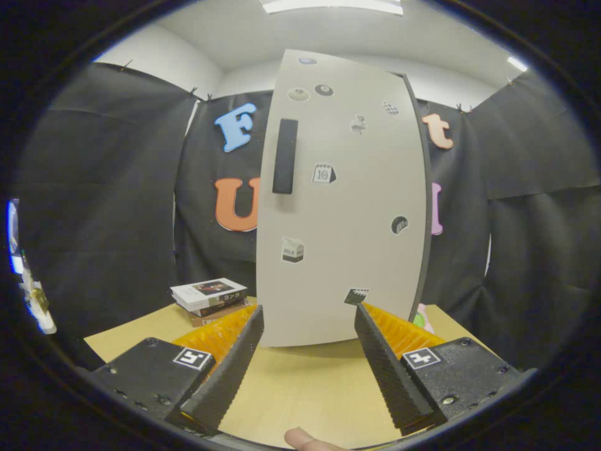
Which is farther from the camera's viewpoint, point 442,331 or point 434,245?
point 434,245

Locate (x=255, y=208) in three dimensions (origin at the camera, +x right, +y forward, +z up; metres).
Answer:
(-0.216, 0.942, 0.094)

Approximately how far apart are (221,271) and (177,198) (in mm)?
544

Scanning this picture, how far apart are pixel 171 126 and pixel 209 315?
114.6 cm

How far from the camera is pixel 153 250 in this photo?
854 millimetres

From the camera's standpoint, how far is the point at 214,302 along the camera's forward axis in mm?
621

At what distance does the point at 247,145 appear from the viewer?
3.163ft

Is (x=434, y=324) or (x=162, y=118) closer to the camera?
(x=434, y=324)

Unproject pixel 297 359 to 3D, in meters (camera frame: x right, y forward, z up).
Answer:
(-0.012, 0.446, -0.431)

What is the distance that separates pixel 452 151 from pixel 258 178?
3.553ft

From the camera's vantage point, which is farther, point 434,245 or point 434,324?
point 434,245

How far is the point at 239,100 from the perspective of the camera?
0.99m

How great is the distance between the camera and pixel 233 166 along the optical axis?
3.192ft

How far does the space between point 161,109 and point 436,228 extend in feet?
5.49

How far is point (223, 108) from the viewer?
1.01 metres

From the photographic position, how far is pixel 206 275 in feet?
3.28

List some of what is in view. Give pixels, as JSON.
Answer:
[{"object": "dark vertical bar handle", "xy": [285, 156]}, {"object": "shoe cabinet", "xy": [342, 207]}, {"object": "wooden bench", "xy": [298, 388]}]

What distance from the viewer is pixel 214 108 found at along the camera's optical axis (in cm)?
102.0
